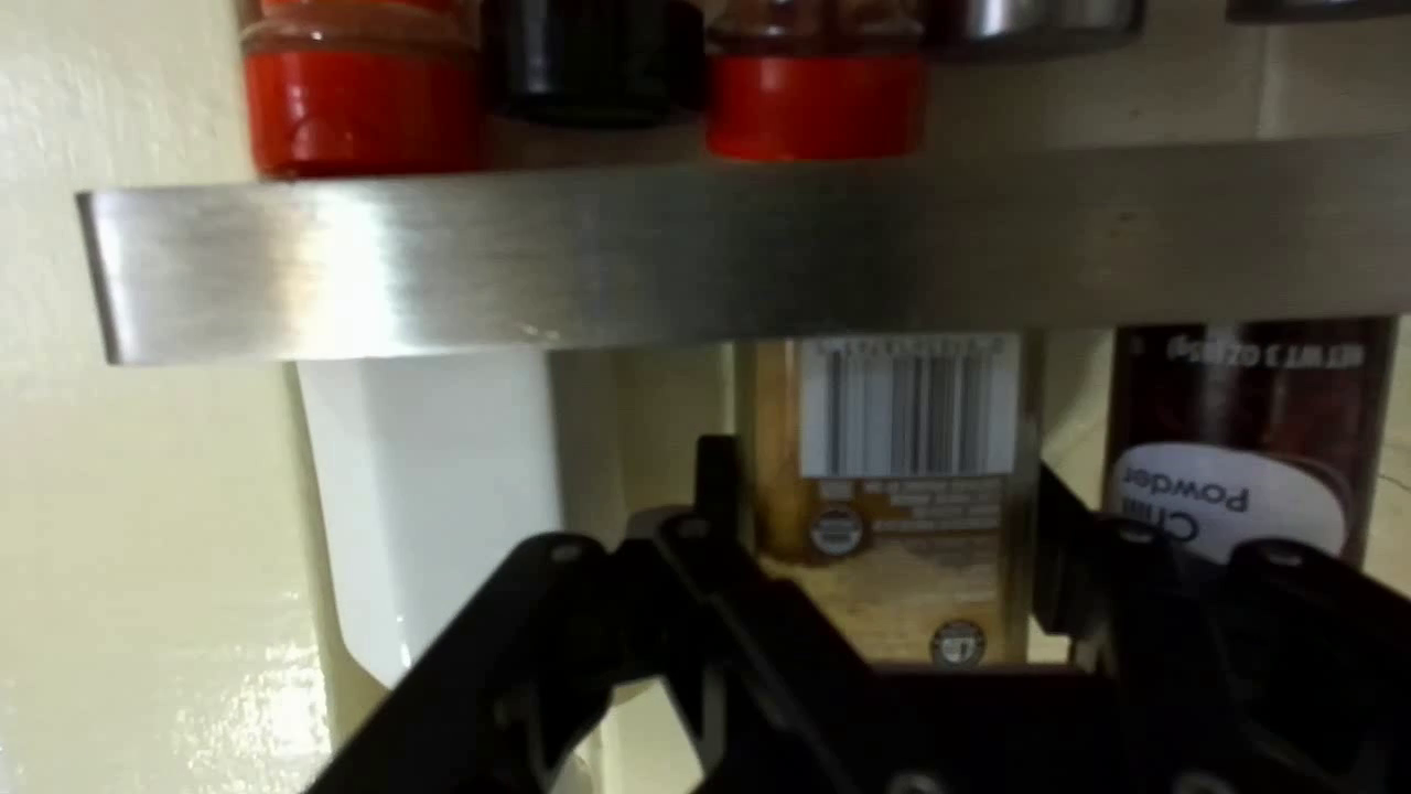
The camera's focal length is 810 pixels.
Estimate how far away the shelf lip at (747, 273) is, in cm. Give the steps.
Physical size ≈ 2.4 cm
Edges: (743, 166), (750, 338)
Apparent size = √((750 − 743)² + (338 − 166)²) = 172 px
Distance = focal length × physical size ÷ apparent size = 810 × 2.4 ÷ 172 = 11.3 cm
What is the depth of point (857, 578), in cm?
13.5
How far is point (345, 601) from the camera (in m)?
0.16
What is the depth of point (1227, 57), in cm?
19.0
